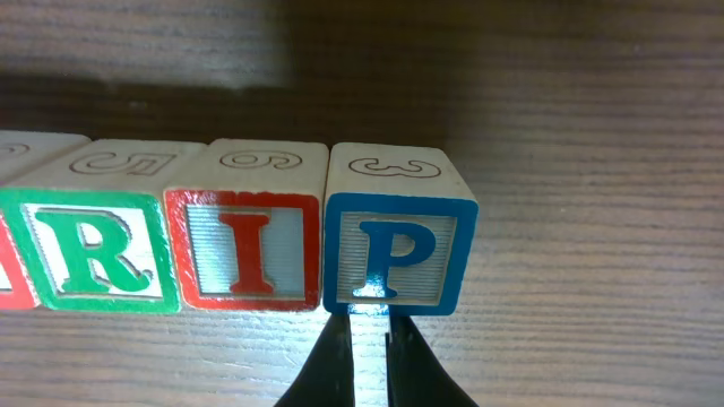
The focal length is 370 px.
The distance separating the light-wood cube located at (x=82, y=207) from the fingertips is 67 mm.
